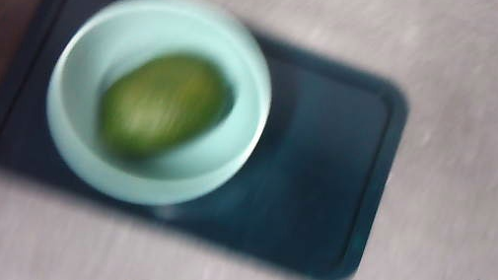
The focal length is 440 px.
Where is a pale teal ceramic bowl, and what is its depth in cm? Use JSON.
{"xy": [140, 29], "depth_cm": 26.6}
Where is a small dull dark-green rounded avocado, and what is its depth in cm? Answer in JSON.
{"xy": [173, 98], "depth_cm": 26.1}
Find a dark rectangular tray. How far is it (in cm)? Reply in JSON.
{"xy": [298, 209], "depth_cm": 30.9}
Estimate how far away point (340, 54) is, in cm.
33.2
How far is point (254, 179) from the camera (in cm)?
30.9
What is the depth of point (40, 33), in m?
0.304
